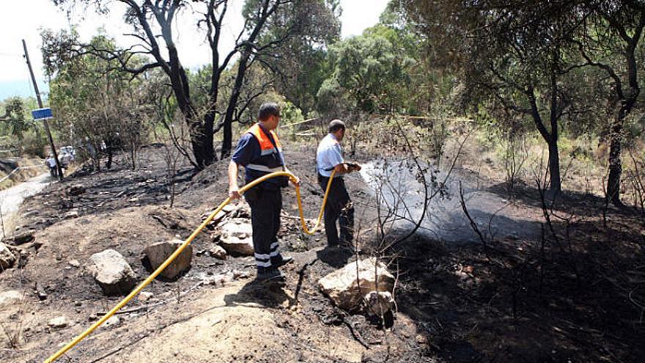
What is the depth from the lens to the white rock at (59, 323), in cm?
345.7
